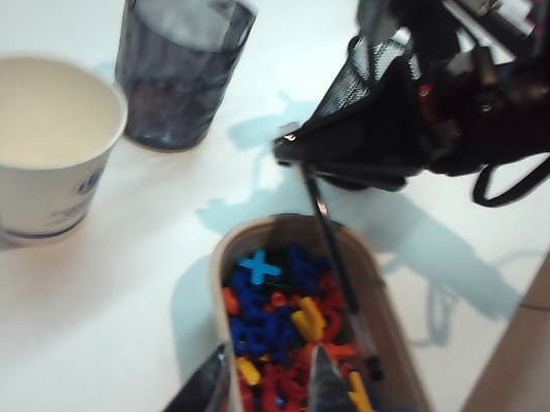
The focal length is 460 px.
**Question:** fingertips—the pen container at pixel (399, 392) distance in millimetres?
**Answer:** 206

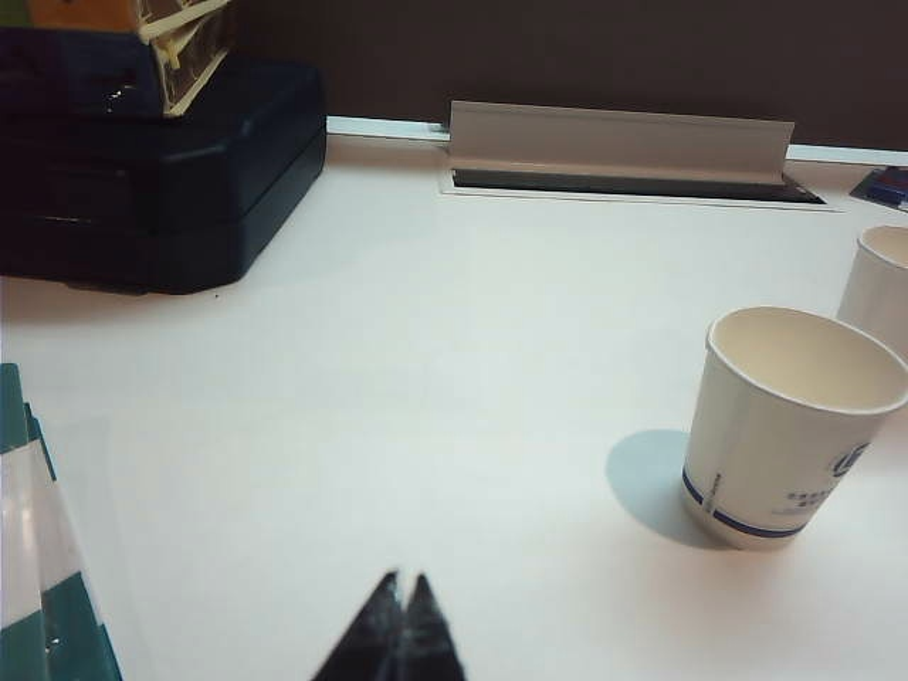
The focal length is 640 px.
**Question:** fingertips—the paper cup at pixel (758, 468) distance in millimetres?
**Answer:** 196

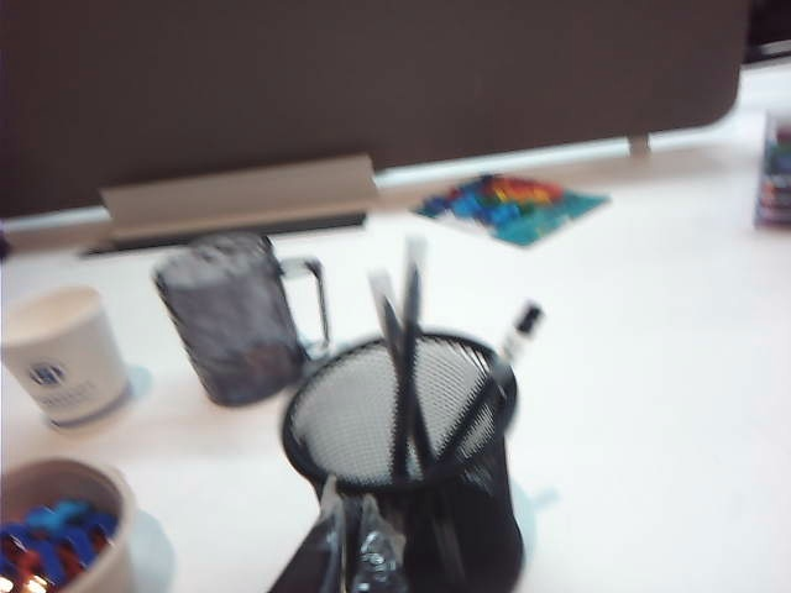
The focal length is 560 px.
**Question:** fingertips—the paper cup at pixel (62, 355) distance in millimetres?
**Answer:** 324

